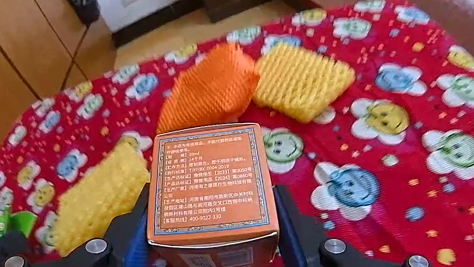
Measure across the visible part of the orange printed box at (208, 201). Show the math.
Physical size: about 4.3 cm
Endpoints: (148, 209), (272, 193)
Size in pixels = sqrt((272 - 148)^2 + (209 - 193)^2) = 125 px
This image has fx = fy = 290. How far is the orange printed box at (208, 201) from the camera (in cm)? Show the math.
Distance from the camera = focal length * physical size / size in pixels = 290 * 4.3 / 125 = 10.0 cm
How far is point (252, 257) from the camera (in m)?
0.100
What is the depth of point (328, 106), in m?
0.189
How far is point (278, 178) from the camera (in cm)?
16.6
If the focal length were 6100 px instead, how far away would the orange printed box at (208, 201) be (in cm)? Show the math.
Distance from the camera = focal length * physical size / size in pixels = 6100 * 4.3 / 125 = 209.8 cm
